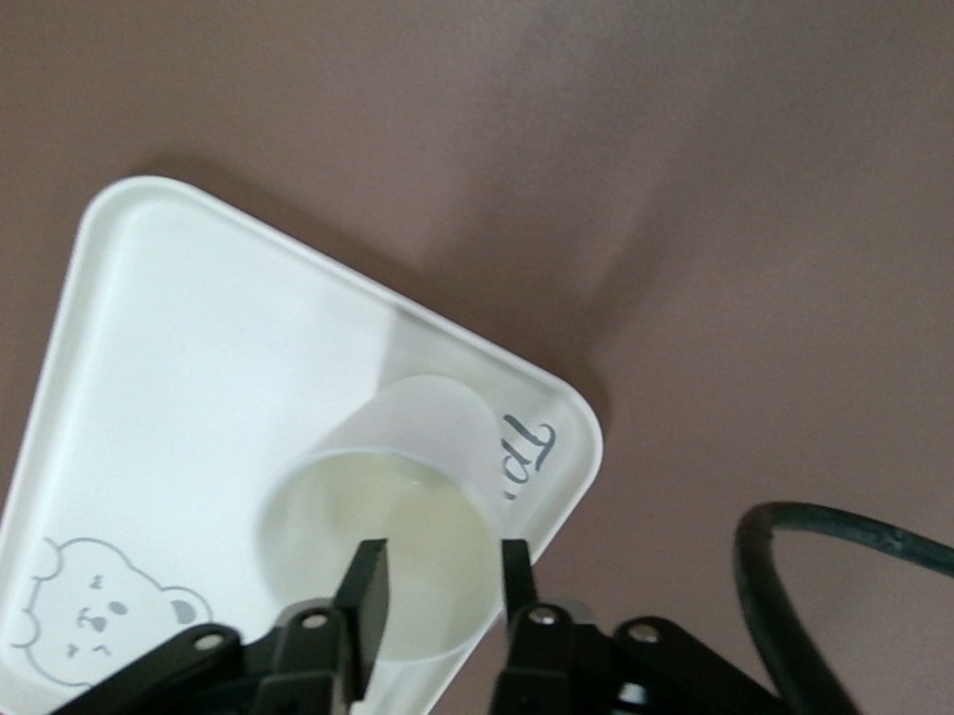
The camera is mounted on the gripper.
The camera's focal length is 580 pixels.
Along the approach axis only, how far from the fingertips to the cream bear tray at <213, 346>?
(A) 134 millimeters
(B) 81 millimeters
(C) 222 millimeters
(B)
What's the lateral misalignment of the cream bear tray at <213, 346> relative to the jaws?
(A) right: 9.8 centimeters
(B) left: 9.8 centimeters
(B)
